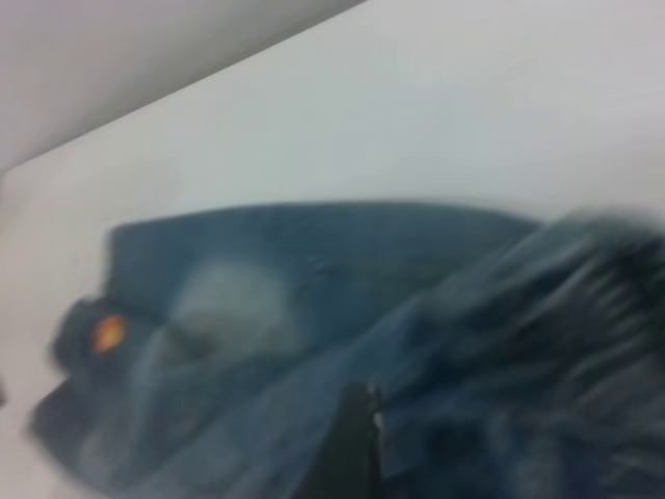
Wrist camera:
Along the optical axis, the spot at pixel 646,137 is offset behind the spot at pixel 361,403 by 5.4 inches.
The camera sees the spot at pixel 628,172 at a depth of 10.0 inches.
The photo places the spot at pixel 581,116 at a depth of 10.9 inches.
The spot at pixel 602,147 appears at a camera distance of 10.4 inches.
The range from the camera to the spot at pixel 626,186 is 9.9 inches.
Between the spot at pixel 581,116 and the spot at pixel 626,186, the distance is 1.6 inches.
